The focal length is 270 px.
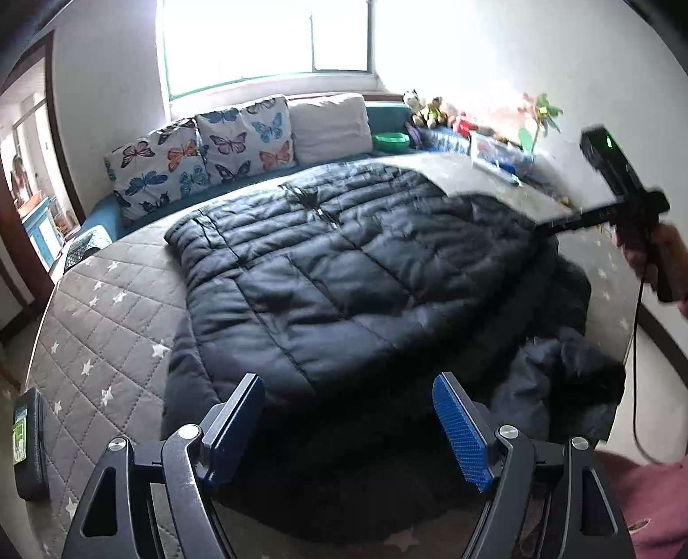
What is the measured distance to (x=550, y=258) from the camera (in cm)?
24.6

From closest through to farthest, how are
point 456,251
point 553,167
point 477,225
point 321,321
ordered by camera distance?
point 321,321 < point 456,251 < point 477,225 < point 553,167

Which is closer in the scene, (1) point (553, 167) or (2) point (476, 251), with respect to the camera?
(2) point (476, 251)

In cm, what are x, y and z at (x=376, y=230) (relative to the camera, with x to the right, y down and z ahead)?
(2.8, -4.4, 24.1)

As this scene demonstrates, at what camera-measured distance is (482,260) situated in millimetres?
210

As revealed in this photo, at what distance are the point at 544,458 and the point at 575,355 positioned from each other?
0.562 feet

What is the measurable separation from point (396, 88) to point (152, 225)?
2725mm

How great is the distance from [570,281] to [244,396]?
331mm

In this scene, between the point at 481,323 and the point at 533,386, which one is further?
the point at 481,323

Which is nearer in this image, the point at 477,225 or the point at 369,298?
the point at 369,298

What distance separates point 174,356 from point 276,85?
8.591 feet

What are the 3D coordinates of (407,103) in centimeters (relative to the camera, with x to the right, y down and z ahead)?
(55.7, -161.3, 206.9)

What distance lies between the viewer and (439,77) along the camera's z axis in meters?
1.782

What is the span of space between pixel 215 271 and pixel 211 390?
0.546ft

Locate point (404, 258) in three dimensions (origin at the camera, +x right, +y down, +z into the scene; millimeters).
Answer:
(46, -16, 208)

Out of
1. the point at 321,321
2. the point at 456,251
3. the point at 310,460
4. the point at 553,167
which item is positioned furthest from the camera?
the point at 553,167

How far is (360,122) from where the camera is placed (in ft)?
5.721

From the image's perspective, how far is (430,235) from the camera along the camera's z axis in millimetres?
235

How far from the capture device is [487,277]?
19.5 cm

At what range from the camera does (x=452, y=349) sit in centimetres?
16.5

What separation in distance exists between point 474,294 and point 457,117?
2.261 m

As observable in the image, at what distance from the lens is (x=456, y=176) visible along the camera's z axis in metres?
0.607

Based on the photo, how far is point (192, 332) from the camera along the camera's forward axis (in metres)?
0.175
